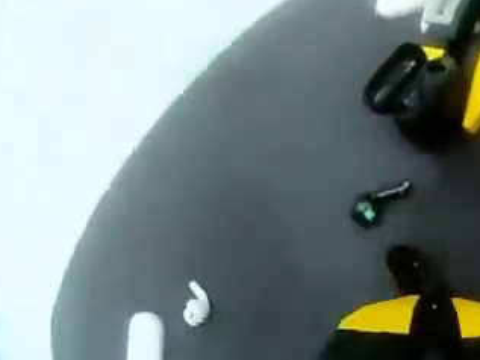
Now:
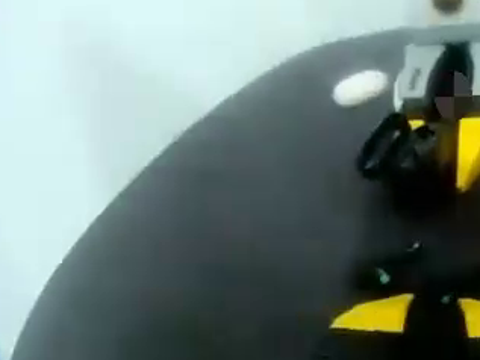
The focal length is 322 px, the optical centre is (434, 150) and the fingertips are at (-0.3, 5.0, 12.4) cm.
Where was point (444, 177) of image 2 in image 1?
[452, 117]
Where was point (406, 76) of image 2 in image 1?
out of view
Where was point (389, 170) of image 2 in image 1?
[395, 105]
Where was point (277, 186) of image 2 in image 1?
[305, 102]
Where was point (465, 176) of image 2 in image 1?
[475, 118]
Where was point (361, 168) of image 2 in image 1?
[369, 99]
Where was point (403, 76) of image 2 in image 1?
out of view
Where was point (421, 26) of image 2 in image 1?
out of view
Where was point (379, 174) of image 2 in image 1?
[385, 109]
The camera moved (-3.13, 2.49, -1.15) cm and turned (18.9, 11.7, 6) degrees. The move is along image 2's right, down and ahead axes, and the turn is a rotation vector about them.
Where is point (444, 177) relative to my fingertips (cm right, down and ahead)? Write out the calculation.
Same point in image 1: (452, 117)
Lens distortion: small
Without the rotation = (452, 117) rotated by (-18.9, -11.7, -6) degrees = (387, 227)
Shift in x = 387 − 444 = -57 px
Pixels from centre = 387 − 434 = -47 px
Depth = (focal length × move right − pixels from centre × move ahead) / shift = (322 × (-3.13) − (-47) × (-1.15)) / (-57) = (-1007.86 − 54.05) / (-57) = -1061.91 / (-57) = 18.6 cm
Right of the camera = (x − centre x) × depth / focal length = (444 − 434) × 18.6 / 322 = 0.6 cm
Down from the camera = (y − centre y) × depth / focal length = (177 − 150) × 18.6 / 322 = 1.6 cm
Offset = (right, down, depth) − fingertips = (0.6, 1.6, 18.6) − (-0.3, 5.0, 12.4) = (0.9, -3.4, 6.2) cm
Would closing now pinch that exact spot? no
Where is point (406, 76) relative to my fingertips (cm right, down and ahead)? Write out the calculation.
Same point in image 1: out of view, so can't triangulate
Depth ≈ 24.6 cm
Right of the camera ≈ -2.2 cm
Down from the camera ≈ -5.8 cm
Offset = (right, down, depth) − fingertips = (-2.2, -5.8, 24.6) − (-0.3, 5.0, 12.4) = (-1.9, -10.8, 12.2) cm
Would closing now pinch that exact spot? no
